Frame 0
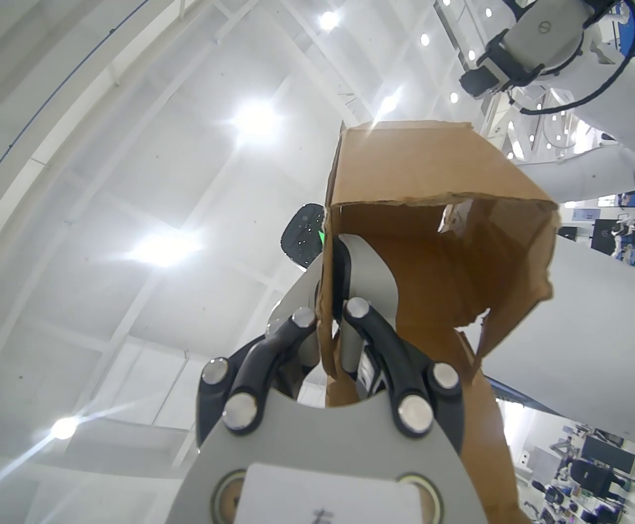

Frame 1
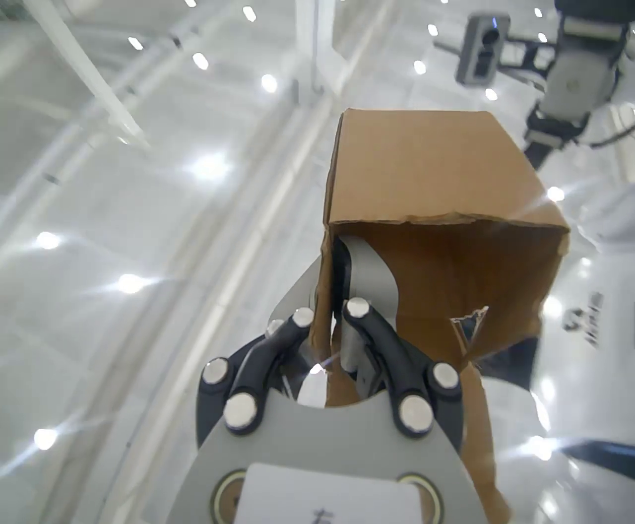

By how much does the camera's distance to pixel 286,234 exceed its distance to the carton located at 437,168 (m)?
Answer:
4.44 m
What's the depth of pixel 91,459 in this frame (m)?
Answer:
2.93 m
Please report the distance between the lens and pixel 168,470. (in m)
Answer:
3.24 m
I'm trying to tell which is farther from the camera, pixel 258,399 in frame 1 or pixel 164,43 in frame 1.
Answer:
Pixel 164,43 in frame 1
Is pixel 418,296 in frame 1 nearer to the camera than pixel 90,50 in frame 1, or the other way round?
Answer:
Pixel 418,296 in frame 1
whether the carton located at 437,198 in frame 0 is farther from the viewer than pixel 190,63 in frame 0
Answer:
No
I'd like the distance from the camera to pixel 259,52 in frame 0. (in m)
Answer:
3.50 m
